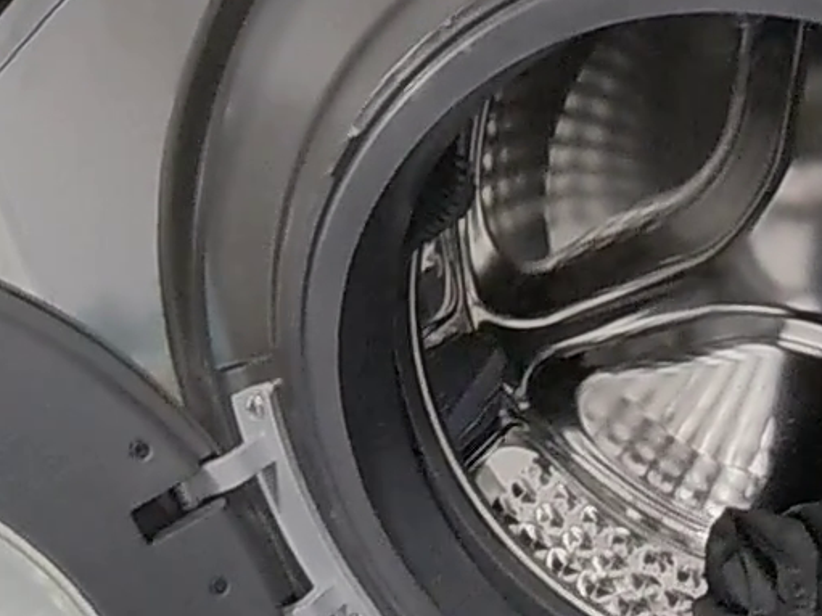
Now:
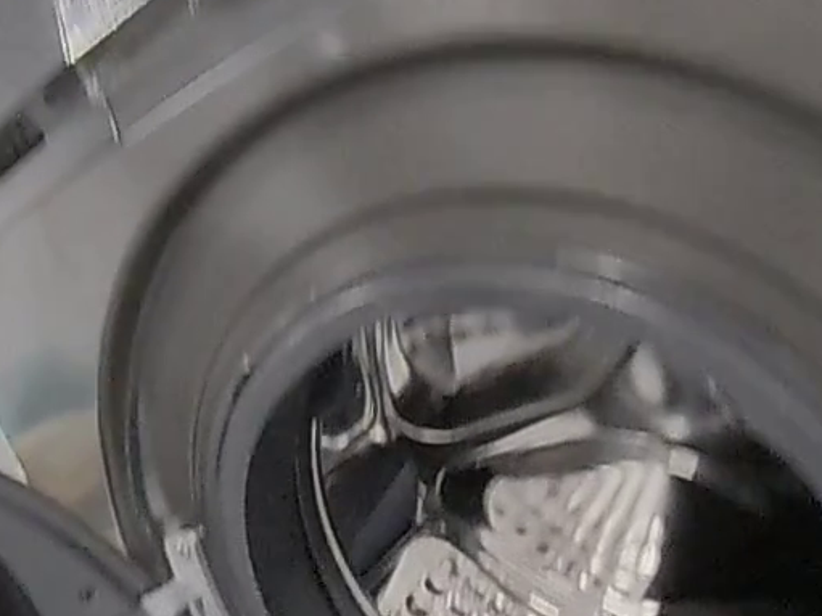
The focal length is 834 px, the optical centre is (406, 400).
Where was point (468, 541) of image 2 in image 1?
[558, 446]
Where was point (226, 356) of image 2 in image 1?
[324, 133]
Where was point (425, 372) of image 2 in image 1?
[512, 249]
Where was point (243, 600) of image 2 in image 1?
[329, 462]
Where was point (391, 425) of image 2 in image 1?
[474, 312]
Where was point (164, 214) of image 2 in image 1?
out of view
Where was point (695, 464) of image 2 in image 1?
out of view
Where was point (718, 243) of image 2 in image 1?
out of view
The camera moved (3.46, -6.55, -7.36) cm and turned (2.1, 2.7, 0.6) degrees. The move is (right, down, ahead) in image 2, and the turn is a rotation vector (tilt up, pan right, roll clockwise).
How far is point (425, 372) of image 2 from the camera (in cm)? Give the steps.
Same point in image 1: (512, 249)
Lens distortion: small
Corrected for the turn = (512, 249) rotated by (-2.1, -2.7, -0.6) degrees = (470, 280)
Parallax in y = 280 - 372 = -92 px
Pixels from centre = 280 - 400 = -120 px
Depth = (focal length × move down - pixels from centre × move ahead) / parallax = (834 × (-6.55) - (-120) × (-7.36)) / (-92) = (-5462.7 - 883.2) / (-92) = -6345.9 / (-92) = 69.0 cm
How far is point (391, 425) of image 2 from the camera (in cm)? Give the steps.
Same point in image 1: (474, 312)
Lens distortion: small
Corrected for the turn = (474, 312) rotated by (-2.1, -2.7, -0.6) degrees = (434, 343)
Parallax in y = 343 - 425 = -82 px
Pixels from centre = 343 - 400 = -57 px
Depth = (focal length × move down - pixels from centre × move ahead) / parallax = (834 × (-6.55) - (-57) × (-7.36)) / (-82) = (-5462.7 - 419.52) / (-82) = -5882.22 / (-82) = 71.7 cm
